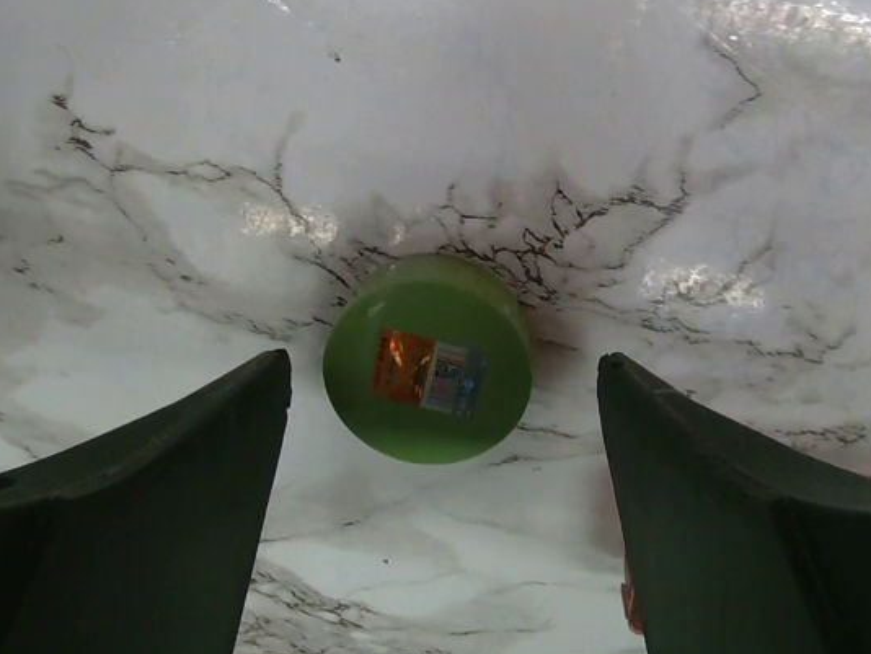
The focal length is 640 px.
fingertip-to-green cap at (x=428, y=317) lateral offset (mm; positive means left): 3
tool tip to the green cap at (x=428, y=317) along axis (mm): 5
